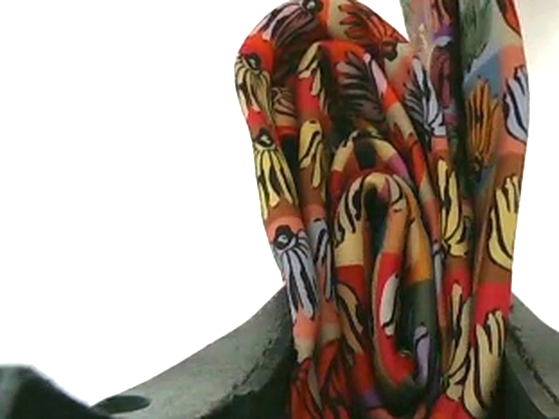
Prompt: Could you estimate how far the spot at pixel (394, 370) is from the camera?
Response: That's 10.4 cm.

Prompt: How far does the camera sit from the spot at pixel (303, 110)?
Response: Depth: 11.4 cm.

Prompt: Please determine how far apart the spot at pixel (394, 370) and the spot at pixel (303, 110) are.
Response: ~4.4 cm

